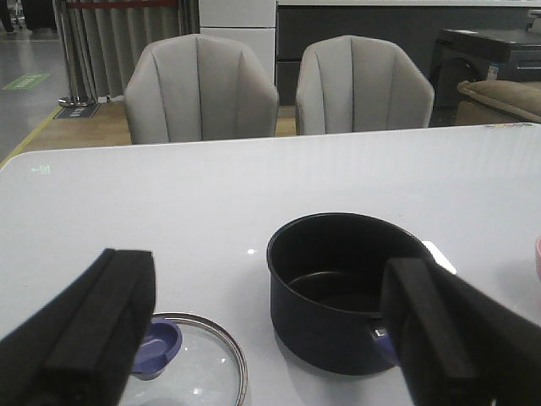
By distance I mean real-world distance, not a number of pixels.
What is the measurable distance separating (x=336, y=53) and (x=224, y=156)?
749 mm

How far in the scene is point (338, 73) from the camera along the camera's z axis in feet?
4.671

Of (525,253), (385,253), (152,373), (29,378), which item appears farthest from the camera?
(525,253)

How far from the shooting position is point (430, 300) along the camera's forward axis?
0.090m

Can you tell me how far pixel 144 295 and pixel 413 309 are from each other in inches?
2.36

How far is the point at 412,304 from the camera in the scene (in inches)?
3.54

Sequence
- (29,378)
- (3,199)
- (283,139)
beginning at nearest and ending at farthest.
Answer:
(29,378) < (3,199) < (283,139)

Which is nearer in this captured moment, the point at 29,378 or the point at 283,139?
the point at 29,378

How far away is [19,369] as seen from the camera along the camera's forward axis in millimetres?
66

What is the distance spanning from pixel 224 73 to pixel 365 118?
20.38 inches

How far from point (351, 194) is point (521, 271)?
0.916ft

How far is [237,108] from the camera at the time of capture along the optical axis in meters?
1.379

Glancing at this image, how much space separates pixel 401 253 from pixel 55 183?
60.7cm

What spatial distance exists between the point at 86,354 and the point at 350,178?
73.5 cm

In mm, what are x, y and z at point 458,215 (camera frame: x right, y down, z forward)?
(299, 49, 666)

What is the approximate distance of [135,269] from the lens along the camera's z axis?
0.095 meters

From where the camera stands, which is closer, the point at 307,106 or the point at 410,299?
the point at 410,299

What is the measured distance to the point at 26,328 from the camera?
75 millimetres

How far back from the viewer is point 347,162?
33.45 inches

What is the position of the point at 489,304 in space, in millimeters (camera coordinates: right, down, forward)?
(42, 23, 81)

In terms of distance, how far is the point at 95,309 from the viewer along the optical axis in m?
0.081

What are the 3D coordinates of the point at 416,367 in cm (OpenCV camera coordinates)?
(3.0, 3.8, 8.7)

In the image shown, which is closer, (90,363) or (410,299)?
(90,363)
